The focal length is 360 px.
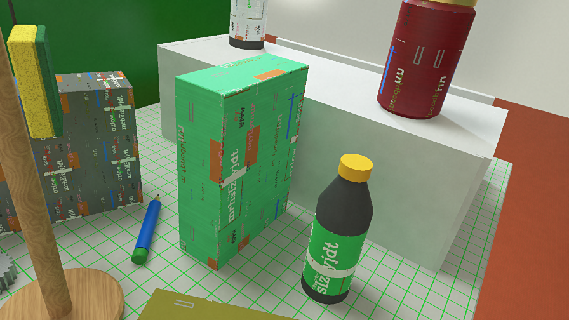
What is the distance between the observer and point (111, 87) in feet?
1.34

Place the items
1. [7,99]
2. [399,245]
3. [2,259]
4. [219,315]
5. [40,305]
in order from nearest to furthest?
1. [7,99]
2. [219,315]
3. [40,305]
4. [2,259]
5. [399,245]

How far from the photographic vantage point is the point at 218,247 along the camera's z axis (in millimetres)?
397

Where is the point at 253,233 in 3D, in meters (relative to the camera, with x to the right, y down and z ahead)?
(-0.039, 0.094, 0.463)

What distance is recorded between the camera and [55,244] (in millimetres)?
299

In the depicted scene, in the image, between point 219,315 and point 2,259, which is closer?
point 219,315

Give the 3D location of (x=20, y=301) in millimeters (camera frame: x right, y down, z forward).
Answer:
(-246, 132, 339)

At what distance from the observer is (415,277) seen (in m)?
0.45

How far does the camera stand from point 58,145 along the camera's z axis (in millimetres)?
406

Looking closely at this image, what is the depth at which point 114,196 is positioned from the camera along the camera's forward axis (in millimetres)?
474

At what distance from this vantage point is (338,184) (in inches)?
13.42

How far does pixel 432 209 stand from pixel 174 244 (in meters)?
0.31

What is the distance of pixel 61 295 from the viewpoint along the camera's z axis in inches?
12.57

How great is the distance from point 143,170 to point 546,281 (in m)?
1.95

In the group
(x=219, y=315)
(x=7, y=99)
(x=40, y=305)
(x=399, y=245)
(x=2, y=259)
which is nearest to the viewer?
(x=7, y=99)

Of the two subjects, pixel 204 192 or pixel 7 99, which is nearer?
pixel 7 99

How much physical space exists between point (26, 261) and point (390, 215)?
42.2 cm

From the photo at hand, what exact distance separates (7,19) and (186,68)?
0.32m

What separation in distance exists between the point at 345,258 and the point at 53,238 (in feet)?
0.85

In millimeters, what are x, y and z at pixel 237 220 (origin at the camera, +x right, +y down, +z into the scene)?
(-53, 69, 411)

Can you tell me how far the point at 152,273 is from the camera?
1.321 ft

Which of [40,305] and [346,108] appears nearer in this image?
[40,305]

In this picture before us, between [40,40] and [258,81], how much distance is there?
18.0cm
